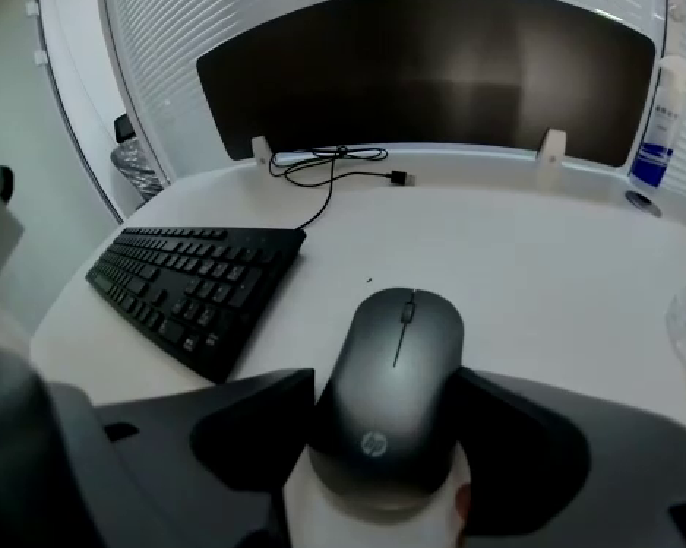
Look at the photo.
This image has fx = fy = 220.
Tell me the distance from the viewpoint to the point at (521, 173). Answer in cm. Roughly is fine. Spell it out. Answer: Twenty-three centimetres
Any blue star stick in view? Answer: No
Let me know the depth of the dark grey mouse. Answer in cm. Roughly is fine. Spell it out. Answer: Eight centimetres
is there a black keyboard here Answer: Yes
